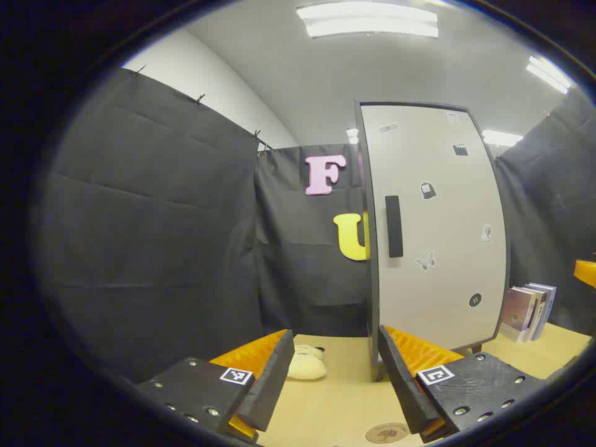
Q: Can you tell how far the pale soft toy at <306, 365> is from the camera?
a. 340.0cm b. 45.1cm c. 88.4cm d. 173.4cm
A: b.
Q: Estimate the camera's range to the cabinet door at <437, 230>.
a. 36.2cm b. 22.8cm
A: a.
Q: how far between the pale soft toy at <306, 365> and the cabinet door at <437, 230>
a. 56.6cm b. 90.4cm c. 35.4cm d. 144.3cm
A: a.
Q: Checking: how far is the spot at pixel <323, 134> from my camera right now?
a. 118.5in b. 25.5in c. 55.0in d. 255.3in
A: a.
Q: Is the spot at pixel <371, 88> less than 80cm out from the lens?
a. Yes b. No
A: b.
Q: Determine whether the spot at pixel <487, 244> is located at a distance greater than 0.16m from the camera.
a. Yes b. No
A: a.
